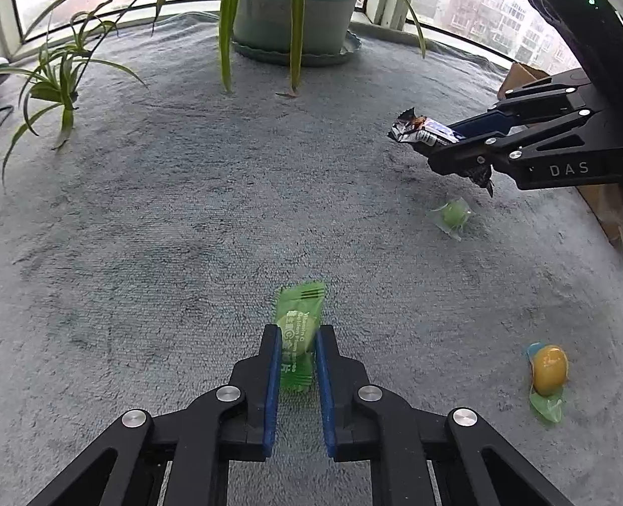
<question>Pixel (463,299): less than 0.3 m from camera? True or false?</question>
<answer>True.</answer>
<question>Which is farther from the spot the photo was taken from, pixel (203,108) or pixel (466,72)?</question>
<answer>Pixel (466,72).</answer>
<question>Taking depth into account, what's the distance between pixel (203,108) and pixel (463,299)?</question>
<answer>0.225 m.</answer>
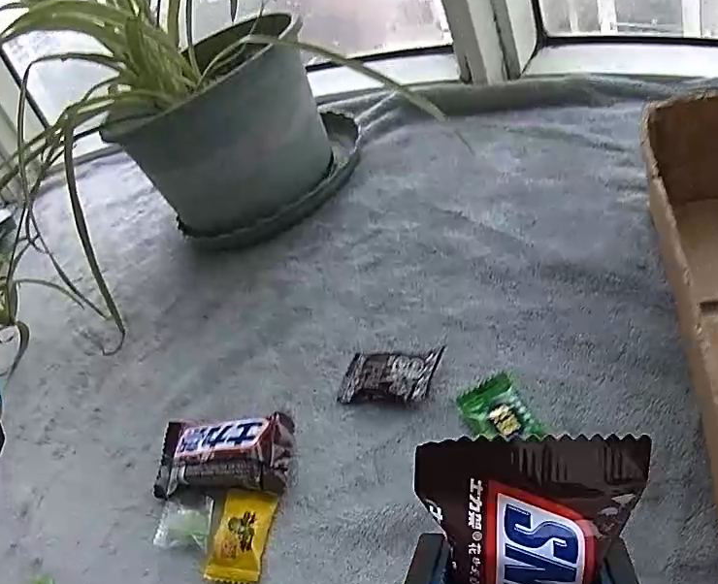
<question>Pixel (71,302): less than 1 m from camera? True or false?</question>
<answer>True.</answer>
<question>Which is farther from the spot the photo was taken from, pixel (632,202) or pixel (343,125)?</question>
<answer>Pixel (343,125).</answer>
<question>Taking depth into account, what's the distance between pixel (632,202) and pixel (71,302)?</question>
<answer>0.440 m.</answer>
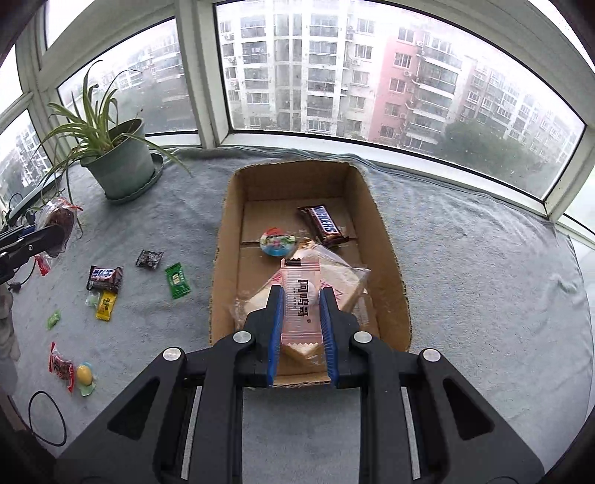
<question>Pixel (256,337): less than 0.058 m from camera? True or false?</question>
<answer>False.</answer>
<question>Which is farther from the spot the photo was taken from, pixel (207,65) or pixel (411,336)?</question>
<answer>Pixel (207,65).</answer>
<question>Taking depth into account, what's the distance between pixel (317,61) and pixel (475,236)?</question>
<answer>0.398 m.</answer>
